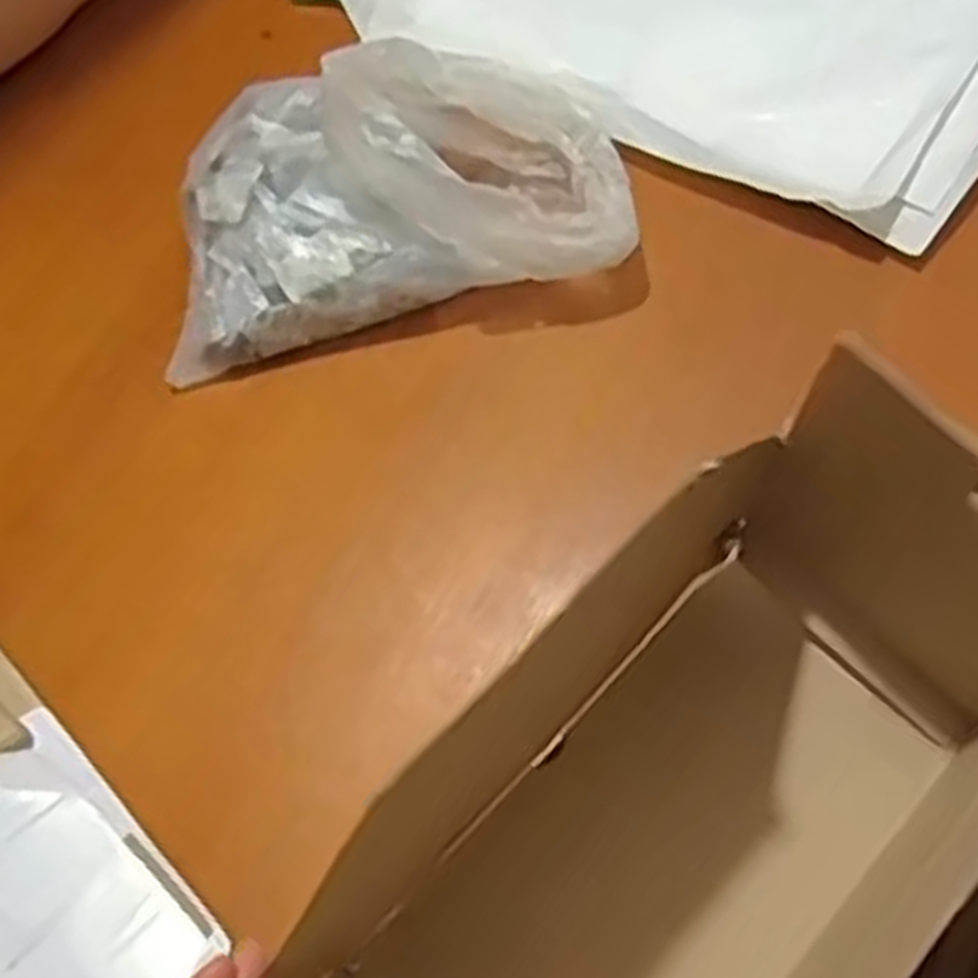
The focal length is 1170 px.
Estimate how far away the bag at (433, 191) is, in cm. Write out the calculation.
Endpoints: (170, 357), (637, 224)
True size ≈ 28.0 cm
Size in pixels = √((637 − 170)² + (357 − 224)²) = 486 px
Depth = focal length × true size / size in pixels = 1170 × 28.0 / 486 = 67.4 cm
